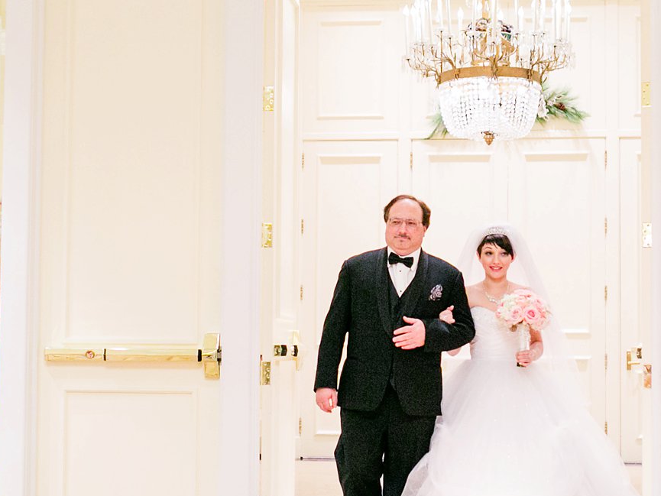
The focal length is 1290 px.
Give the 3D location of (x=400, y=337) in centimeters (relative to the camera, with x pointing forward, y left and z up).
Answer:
(582, -32, -41)

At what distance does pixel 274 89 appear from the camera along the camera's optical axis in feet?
20.5

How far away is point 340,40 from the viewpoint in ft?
39.2

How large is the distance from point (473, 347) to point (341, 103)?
6158mm

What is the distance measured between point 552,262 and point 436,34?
2576mm

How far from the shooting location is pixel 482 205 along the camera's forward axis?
1168cm

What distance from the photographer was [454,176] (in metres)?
11.7

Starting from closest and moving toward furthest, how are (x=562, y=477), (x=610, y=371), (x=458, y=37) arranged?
(x=562, y=477) → (x=458, y=37) → (x=610, y=371)

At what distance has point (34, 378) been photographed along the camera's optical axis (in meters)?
6.07

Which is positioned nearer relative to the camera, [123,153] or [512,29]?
[123,153]

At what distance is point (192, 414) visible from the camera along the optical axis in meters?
5.99

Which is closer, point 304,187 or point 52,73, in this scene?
point 52,73

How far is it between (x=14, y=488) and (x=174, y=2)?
7.90ft

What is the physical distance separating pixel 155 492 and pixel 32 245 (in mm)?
1297

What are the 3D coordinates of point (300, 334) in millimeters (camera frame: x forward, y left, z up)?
(11614, 269, -781)

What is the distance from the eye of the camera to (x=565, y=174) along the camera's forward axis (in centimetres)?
1160

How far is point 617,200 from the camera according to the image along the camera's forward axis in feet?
37.8

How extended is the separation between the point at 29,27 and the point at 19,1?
133 mm

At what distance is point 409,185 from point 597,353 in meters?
2.27

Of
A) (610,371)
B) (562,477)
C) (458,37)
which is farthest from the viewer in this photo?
(610,371)

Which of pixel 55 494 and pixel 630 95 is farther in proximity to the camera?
pixel 630 95

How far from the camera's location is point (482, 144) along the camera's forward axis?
38.5 feet

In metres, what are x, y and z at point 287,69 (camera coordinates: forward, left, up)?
(6.64, 0.22, 0.92)
